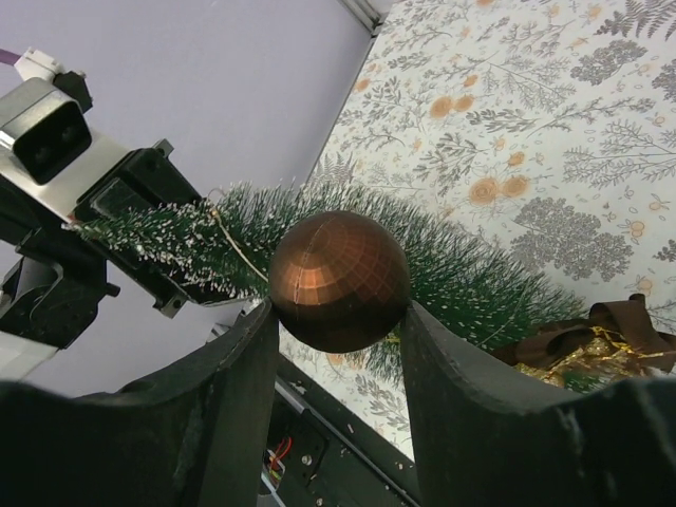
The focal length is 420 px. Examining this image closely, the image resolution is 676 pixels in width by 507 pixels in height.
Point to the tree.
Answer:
(475, 275)

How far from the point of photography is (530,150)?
19.97 inches

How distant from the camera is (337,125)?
81.1 cm

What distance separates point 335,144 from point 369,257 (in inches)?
27.65

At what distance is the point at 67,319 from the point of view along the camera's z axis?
0.331 m

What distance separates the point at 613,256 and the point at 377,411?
0.322 metres

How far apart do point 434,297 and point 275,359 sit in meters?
0.109

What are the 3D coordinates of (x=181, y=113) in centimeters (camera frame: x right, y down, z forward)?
(-27.9, -25.1, 71.3)

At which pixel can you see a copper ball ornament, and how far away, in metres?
(338, 280), 0.125 metres

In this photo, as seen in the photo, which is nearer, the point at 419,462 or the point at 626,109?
the point at 419,462

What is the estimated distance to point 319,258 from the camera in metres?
0.126

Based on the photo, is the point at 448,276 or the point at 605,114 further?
the point at 605,114

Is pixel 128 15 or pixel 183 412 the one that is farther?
pixel 128 15

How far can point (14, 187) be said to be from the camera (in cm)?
26.6

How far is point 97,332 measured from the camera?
0.726 meters

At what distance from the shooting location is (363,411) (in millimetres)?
541

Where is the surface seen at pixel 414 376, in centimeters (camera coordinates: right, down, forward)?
(2.0, 3.3, 11.6)

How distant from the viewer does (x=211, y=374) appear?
0.081 metres

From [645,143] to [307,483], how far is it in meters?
0.569
